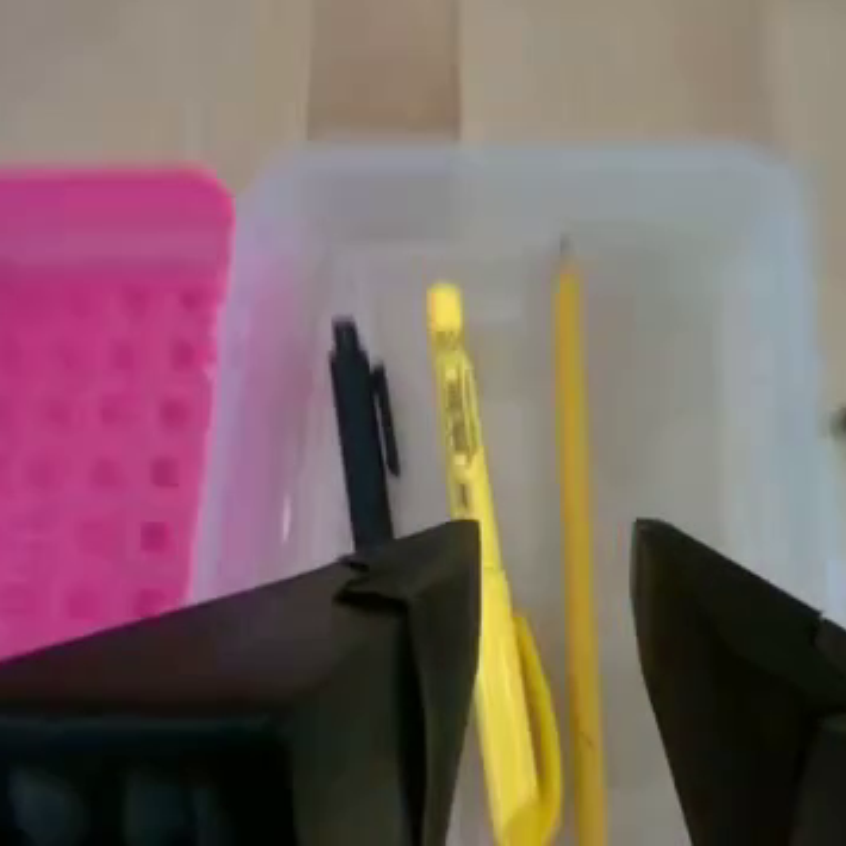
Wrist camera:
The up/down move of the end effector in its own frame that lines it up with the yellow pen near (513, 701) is 0.059 m down.
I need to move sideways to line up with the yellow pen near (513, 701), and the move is 0.005 m left.
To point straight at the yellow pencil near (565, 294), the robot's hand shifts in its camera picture up.
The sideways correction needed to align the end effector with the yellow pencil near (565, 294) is 0.009 m right.
